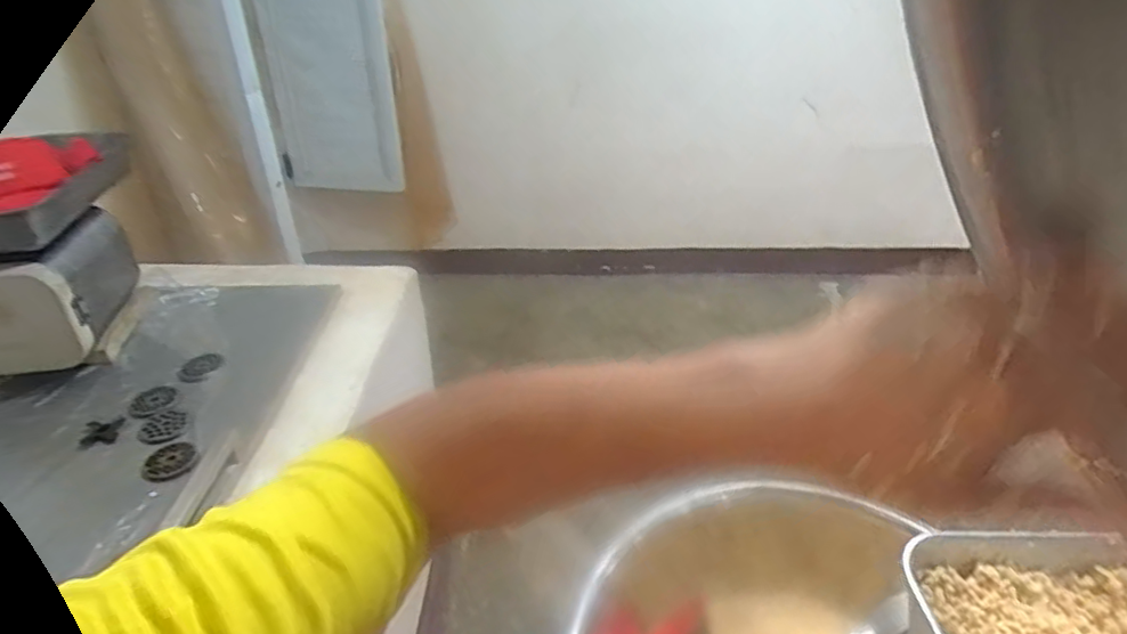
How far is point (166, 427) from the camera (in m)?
0.943
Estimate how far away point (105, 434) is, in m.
0.934
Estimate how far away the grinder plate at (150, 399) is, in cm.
98.8
